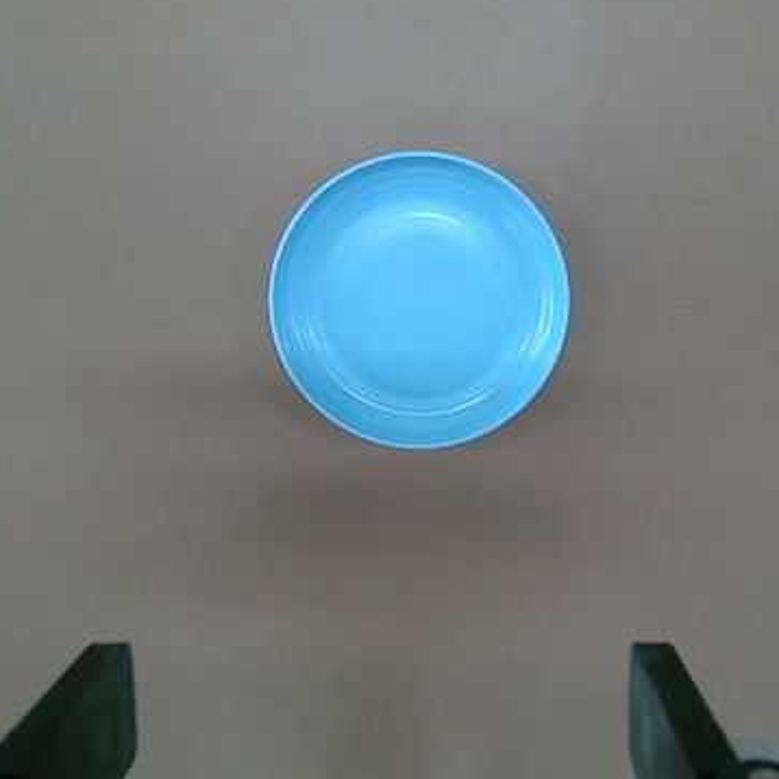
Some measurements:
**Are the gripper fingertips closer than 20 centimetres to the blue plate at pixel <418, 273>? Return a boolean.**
false

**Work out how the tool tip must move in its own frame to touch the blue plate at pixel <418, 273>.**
left: 0.3 centimetres, up: 7.3 centimetres, forward: 41.0 centimetres

